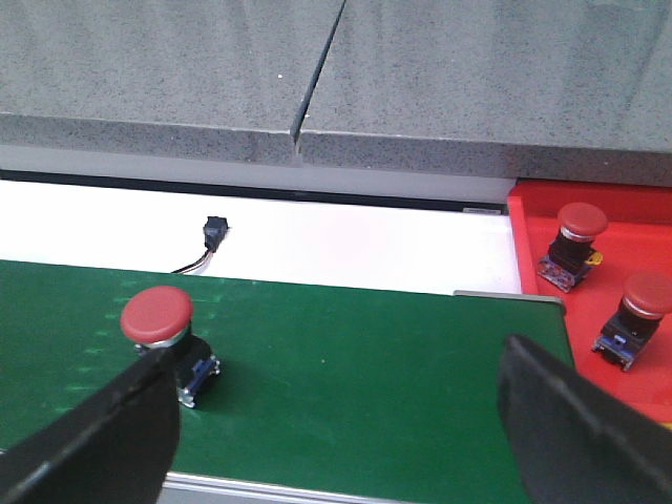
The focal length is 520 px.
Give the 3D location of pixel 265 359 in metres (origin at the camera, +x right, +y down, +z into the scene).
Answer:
(-0.045, 0.080, 0.348)

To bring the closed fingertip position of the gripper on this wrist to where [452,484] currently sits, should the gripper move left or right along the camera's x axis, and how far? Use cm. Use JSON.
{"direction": "right", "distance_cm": 6.3}

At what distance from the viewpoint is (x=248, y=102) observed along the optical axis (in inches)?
21.22

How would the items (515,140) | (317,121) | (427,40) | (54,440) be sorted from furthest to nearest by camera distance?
(427,40)
(317,121)
(515,140)
(54,440)

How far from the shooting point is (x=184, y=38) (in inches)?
25.88

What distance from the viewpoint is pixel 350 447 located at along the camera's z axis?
0.304m

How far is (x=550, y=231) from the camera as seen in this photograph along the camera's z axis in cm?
51.9

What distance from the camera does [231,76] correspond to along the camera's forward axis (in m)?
0.583

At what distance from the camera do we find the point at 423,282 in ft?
1.584

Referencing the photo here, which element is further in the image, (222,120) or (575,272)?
(222,120)

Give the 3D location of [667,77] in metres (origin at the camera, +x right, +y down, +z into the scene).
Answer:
(0.353, -0.172, 0.550)

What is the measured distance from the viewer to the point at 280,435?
1.021 ft

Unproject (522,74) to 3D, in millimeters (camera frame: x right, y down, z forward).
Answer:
(206, -180, 566)

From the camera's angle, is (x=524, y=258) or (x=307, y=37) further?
(x=307, y=37)

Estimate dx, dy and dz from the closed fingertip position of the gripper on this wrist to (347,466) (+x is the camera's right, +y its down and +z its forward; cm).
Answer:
(0.5, 9.8, 18.1)

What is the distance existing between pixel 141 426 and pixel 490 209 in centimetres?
50.4

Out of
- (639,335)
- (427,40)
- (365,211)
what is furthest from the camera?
(427,40)

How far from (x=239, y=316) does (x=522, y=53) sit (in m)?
0.456

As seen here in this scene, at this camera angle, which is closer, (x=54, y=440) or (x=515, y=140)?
(x=54, y=440)

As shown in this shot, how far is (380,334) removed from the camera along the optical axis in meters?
0.359

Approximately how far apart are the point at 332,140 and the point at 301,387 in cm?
25.4

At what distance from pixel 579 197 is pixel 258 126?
1.054ft

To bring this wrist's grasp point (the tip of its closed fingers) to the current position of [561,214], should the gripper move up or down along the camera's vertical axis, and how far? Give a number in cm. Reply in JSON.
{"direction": "up", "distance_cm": 5.3}

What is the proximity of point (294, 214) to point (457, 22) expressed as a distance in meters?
0.342

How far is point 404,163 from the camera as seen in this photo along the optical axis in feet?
1.658

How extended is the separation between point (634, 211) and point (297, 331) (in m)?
0.365

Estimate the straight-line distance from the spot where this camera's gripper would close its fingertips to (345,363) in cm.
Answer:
23.2
